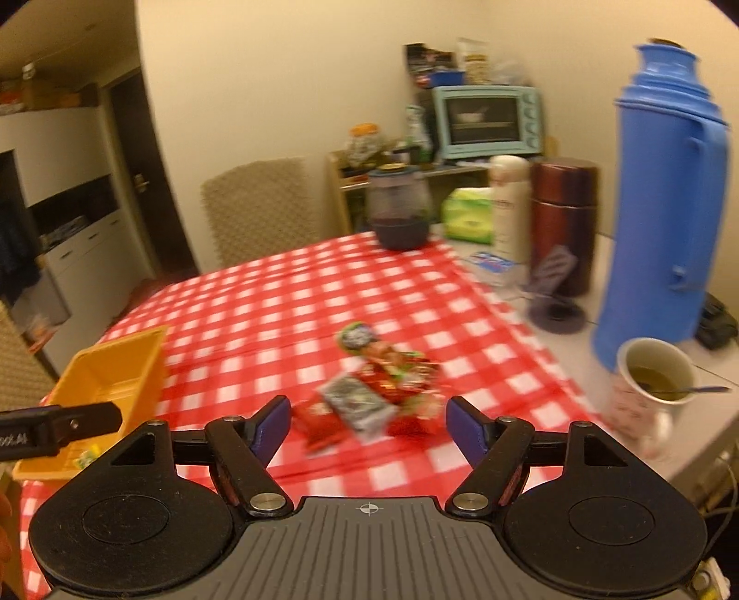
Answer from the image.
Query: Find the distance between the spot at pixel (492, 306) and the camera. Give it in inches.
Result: It's about 18.3 in away.
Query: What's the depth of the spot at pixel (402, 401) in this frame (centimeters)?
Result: It's about 34.6 cm away.
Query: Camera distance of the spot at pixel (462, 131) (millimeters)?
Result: I'd say 1167 mm.
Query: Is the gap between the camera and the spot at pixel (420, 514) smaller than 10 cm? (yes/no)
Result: yes
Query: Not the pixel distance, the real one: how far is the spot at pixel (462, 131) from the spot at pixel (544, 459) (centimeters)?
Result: Around 136.7 cm.
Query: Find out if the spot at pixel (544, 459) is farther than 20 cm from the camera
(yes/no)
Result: no
